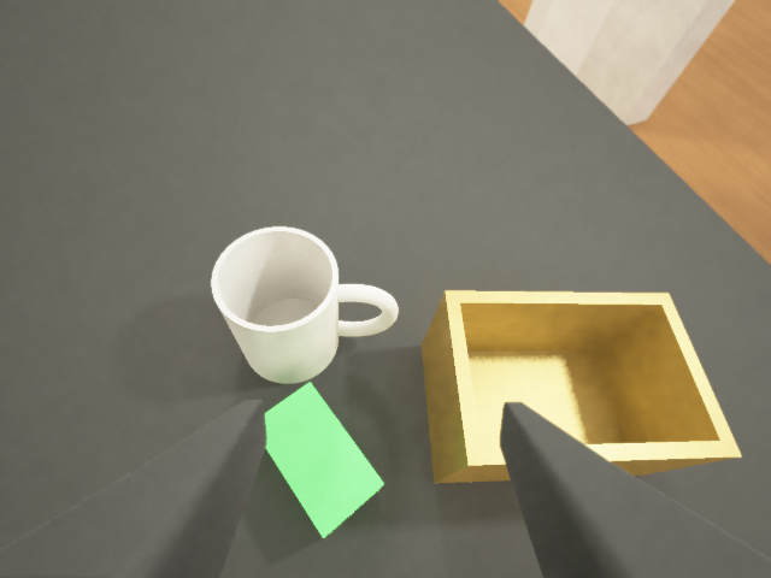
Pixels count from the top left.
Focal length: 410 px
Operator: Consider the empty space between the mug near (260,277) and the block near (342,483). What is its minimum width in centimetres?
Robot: approximately 1.4cm
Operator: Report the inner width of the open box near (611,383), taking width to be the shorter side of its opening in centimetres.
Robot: approximately 7.5cm
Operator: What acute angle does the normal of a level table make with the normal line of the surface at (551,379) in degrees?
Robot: approximately 0°
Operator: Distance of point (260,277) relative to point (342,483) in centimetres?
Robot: approximately 13.3cm
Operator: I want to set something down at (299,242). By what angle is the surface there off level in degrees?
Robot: approximately 90°
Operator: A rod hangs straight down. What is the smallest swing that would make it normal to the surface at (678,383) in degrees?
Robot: approximately 90°
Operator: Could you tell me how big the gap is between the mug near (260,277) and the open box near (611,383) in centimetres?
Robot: approximately 2.3cm
